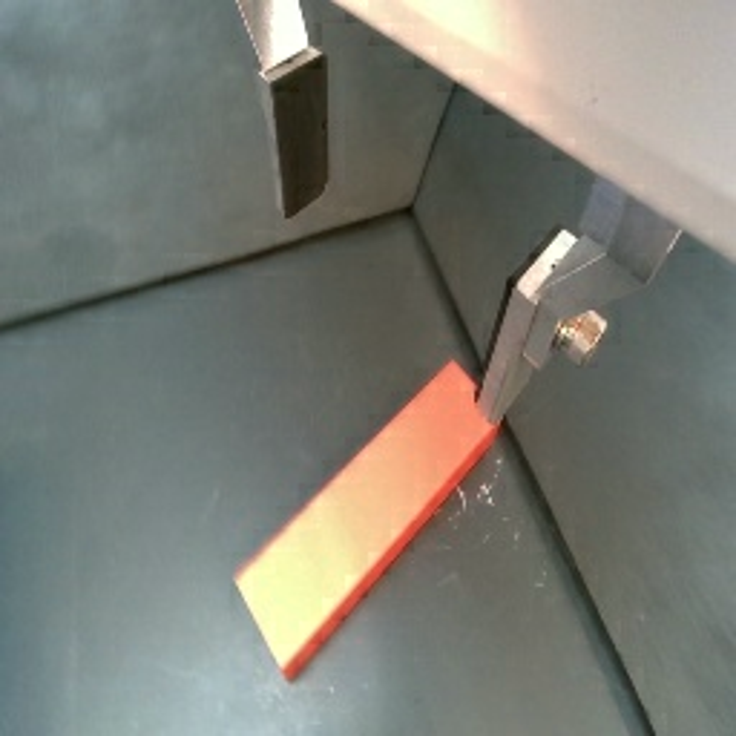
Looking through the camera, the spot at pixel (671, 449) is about 21.2 cm away.
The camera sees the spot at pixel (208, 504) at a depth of 25.2 cm.
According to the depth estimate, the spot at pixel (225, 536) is 24.5 cm from the camera.
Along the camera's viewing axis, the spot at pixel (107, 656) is 21.7 cm out.
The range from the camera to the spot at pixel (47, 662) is 21.5 cm.
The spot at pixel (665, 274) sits 22.6 cm from the camera.
